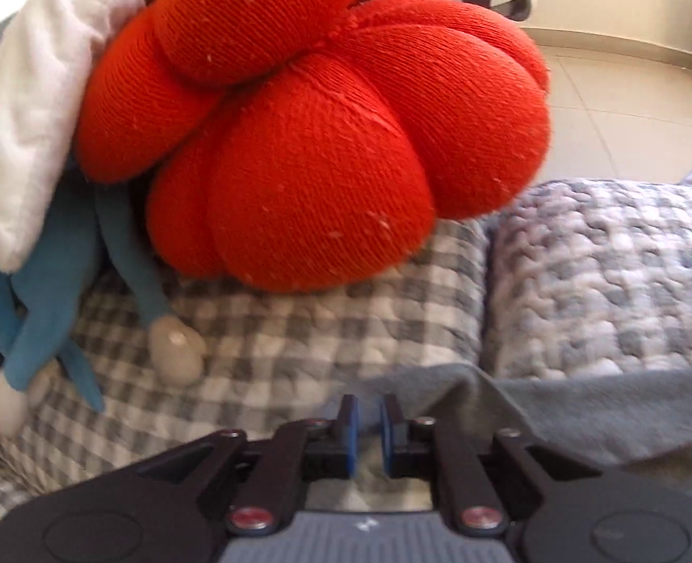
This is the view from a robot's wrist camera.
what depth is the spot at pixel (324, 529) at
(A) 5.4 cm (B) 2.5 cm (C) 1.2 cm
A

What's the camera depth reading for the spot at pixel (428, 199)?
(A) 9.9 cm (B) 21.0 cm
B

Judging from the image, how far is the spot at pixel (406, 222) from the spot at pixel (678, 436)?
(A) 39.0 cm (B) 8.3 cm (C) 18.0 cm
C

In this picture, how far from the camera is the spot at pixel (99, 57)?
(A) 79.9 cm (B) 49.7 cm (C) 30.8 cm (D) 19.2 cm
D

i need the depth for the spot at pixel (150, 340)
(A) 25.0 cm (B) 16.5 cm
A

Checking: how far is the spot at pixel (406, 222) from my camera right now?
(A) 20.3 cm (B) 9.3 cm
A

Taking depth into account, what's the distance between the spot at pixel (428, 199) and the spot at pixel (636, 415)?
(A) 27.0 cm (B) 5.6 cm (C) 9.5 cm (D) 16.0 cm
D

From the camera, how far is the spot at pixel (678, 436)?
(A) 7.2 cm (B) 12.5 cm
B

